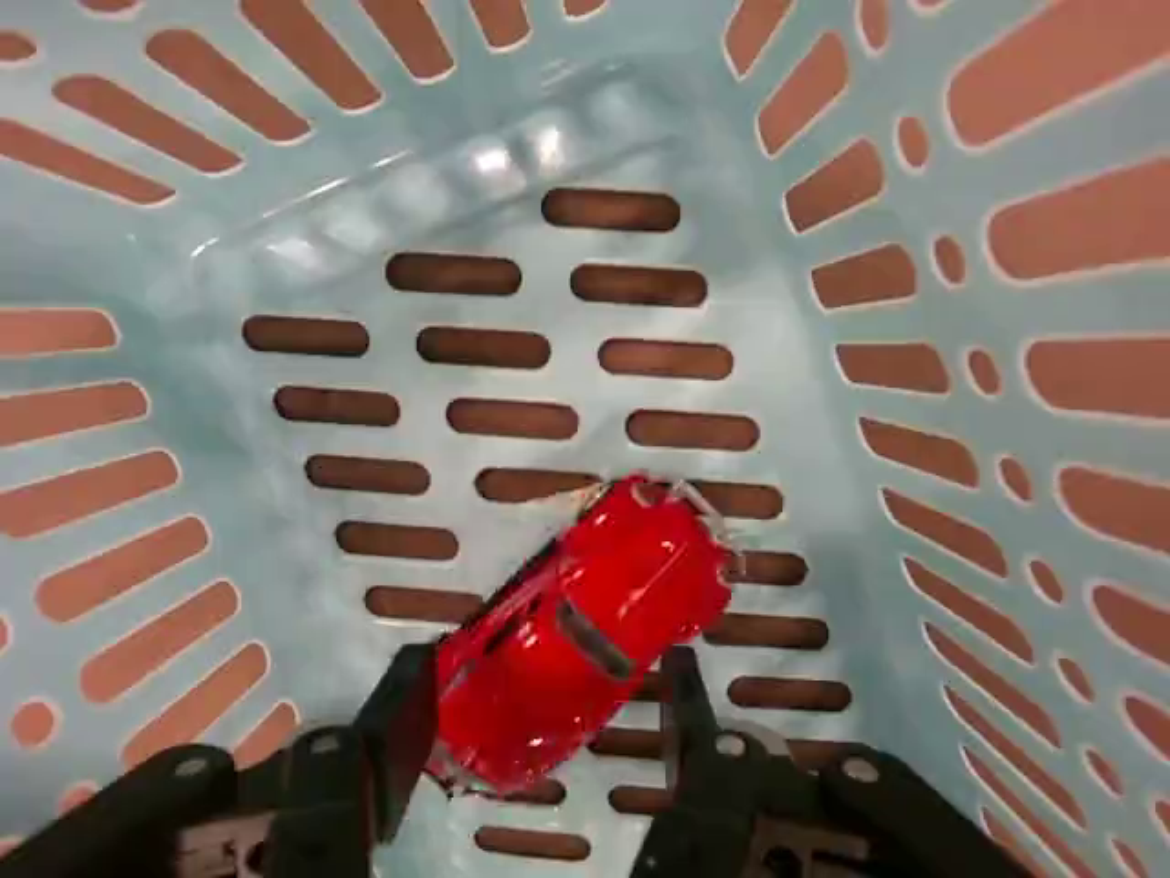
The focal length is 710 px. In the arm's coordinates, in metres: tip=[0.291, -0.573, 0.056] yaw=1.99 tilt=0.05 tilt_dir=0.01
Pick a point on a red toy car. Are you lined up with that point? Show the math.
Red toy car: at (585, 624)
Where the gripper would land: (556, 646)
Gap right in the image ~ 0.007 m
Gap up in the image ~ 0.006 m
Image right, in the arm's axes = (cos(yaw), sin(yaw)) = (cos(1.99), sin(1.99)) = (-0.407, 0.913)
Image up, in the arm's axes = (-sin(yaw), cos(yaw)) = (-0.913, -0.407)
Move = gap right * image right + gap up * image up = 0.007 * (-0.407, 0.913) + 0.006 * (-0.913, -0.407) = (-0.008, 0.004) m
New position = tip + move = (0.291, -0.573) + (-0.008, 0.004) = (0.283, -0.569) m
Distance to move = sqrt((-0.008)**2 + 0.004**2) = 0.009 m
Lined up (within 0.02 m)? 0.009 < 0.02, so yes
